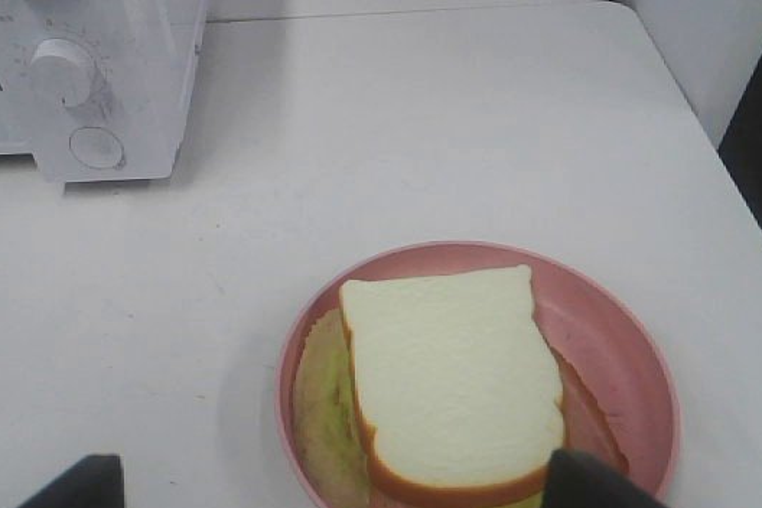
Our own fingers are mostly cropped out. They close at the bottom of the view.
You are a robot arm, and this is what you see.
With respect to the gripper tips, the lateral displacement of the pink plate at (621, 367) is 17 cm right.
